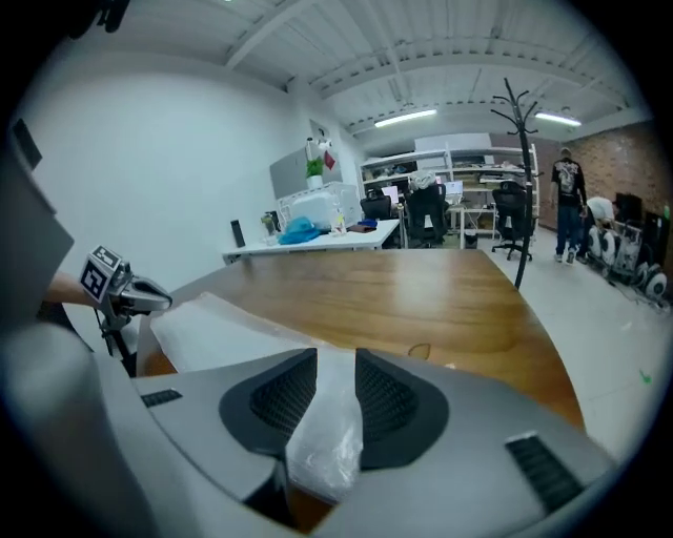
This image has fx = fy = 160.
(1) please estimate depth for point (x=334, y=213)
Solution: approx. 64.4 centimetres
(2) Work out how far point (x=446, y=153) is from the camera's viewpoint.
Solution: approx. 222.2 centimetres
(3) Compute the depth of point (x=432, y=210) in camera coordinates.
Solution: approx. 161.8 centimetres
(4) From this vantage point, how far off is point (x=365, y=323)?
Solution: approx. 19.4 centimetres
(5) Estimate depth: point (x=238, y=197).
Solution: approx. 115.5 centimetres
